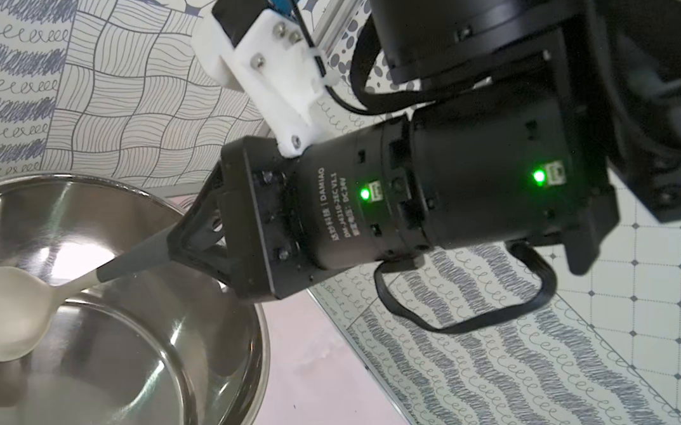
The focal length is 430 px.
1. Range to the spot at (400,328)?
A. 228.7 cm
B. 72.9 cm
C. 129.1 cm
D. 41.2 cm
B
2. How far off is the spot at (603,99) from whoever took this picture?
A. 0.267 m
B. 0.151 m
B
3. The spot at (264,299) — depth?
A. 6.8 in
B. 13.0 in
A
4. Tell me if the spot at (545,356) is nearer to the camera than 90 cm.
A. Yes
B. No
A
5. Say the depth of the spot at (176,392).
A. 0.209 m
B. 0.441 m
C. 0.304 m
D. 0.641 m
B
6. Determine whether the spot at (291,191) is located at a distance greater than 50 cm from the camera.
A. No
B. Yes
A
